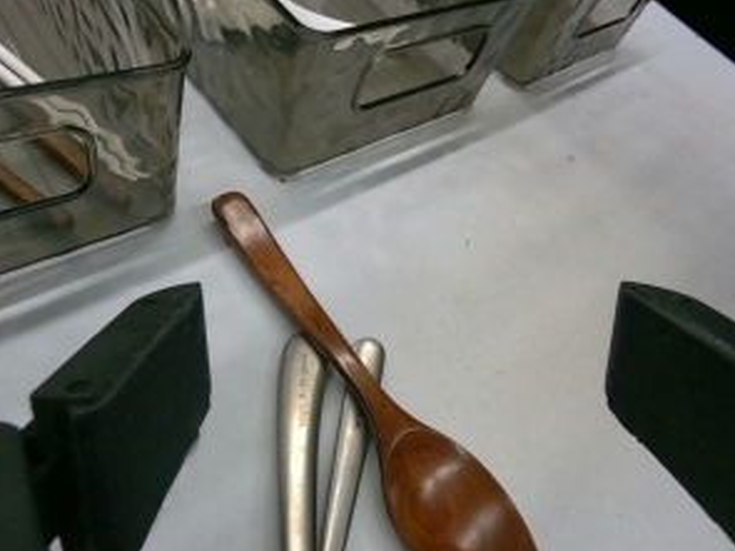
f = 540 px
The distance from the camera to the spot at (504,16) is 10.3 in.
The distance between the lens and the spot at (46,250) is 7.4 in.
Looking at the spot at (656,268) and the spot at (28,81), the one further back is the spot at (656,268).
